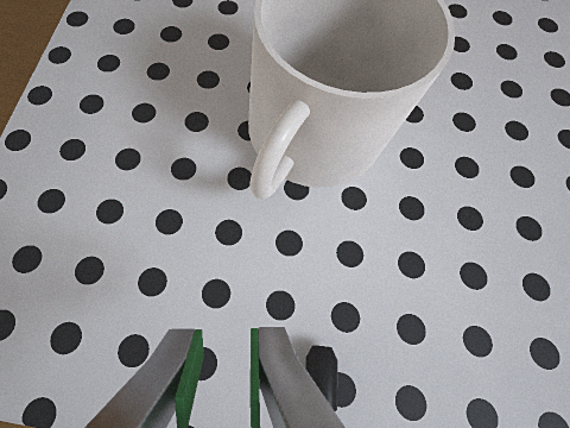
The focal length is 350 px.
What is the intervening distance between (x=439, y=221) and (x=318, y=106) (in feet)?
0.391

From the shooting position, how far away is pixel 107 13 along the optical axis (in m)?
0.252

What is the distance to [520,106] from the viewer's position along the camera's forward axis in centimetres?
26.5

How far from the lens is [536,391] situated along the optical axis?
0.195m

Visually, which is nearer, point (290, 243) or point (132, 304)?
point (132, 304)

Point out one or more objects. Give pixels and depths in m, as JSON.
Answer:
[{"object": "mug", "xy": [343, 61], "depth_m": 0.235}, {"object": "plug", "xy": [323, 371], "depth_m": 0.170}]

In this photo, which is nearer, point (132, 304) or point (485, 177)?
point (132, 304)

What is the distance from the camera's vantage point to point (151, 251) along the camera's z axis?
0.193 metres

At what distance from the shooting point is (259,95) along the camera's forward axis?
0.582ft

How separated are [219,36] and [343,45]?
0.315ft

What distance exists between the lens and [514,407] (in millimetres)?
190

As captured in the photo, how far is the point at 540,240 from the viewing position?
0.228 metres

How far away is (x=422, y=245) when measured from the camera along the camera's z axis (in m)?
0.216

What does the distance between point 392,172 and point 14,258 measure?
0.762 ft

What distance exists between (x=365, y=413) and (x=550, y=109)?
0.245m

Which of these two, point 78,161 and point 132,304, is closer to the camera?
point 132,304

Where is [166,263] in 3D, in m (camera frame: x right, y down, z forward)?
(-0.068, 0.028, 0.191)

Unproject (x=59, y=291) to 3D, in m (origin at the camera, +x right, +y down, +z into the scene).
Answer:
(-0.123, 0.043, 0.178)
